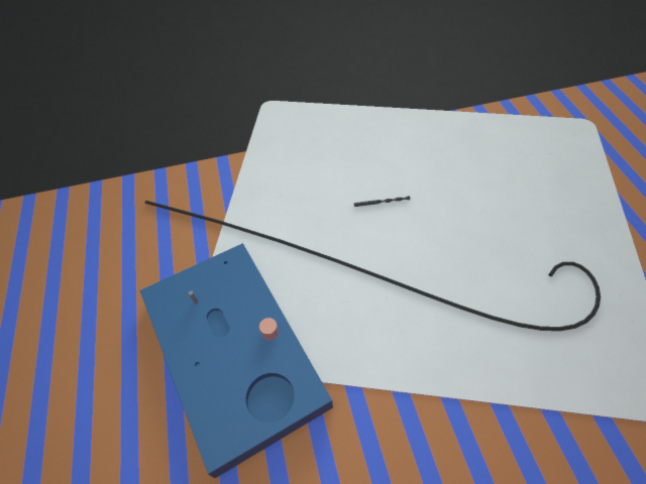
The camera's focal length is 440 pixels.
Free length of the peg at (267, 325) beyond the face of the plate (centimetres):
1.6
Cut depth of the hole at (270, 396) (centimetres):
1.1
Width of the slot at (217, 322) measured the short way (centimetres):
1.7
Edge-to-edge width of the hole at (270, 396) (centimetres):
4.5
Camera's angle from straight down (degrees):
35
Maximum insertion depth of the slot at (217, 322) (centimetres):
0.5
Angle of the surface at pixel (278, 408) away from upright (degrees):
90
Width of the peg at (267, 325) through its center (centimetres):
1.7
